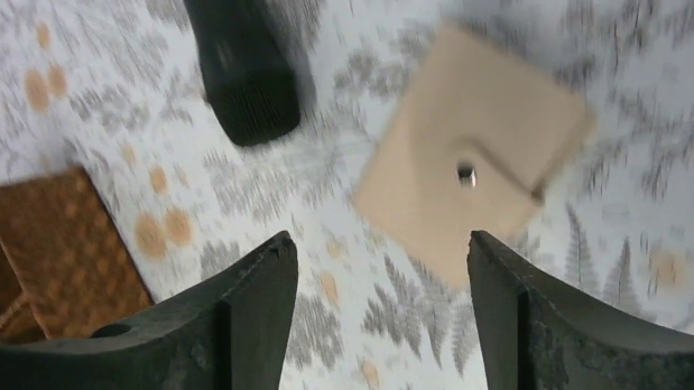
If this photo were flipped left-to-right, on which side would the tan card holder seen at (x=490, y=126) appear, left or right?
left
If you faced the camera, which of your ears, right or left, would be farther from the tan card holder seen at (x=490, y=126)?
right
